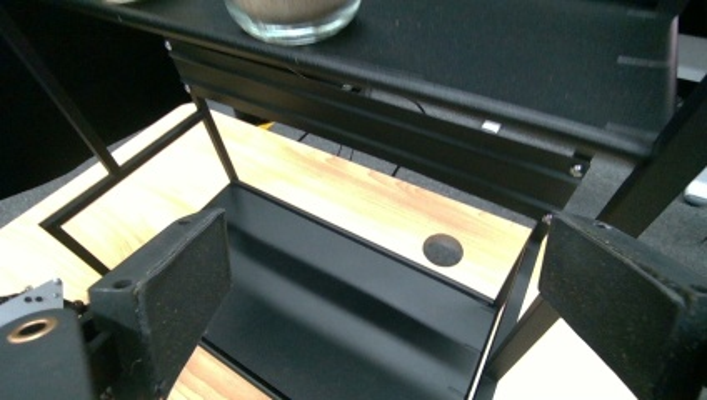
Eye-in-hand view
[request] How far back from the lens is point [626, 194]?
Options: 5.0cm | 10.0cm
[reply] 10.0cm
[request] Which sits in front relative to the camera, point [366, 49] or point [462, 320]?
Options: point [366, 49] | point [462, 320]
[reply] point [366, 49]
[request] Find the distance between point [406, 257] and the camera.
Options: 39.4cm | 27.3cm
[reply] 39.4cm
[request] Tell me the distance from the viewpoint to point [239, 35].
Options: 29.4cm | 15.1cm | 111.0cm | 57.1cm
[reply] 15.1cm
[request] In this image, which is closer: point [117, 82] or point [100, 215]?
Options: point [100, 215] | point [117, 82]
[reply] point [100, 215]
